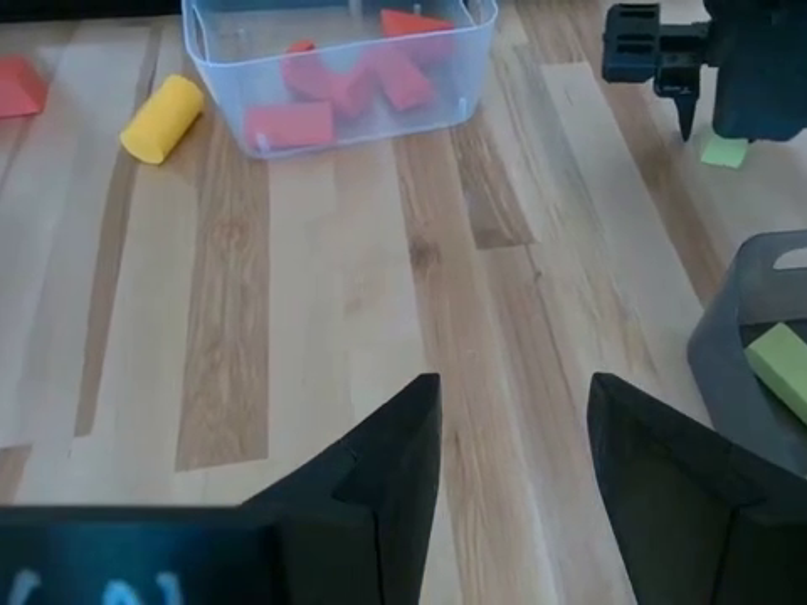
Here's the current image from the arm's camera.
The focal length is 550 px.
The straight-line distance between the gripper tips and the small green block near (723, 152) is 37.0 centimeters.
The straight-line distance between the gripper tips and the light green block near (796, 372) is 25.7 centimeters.
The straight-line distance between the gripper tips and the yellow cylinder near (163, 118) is 37.1 centimeters.
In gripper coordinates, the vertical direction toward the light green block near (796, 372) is down.
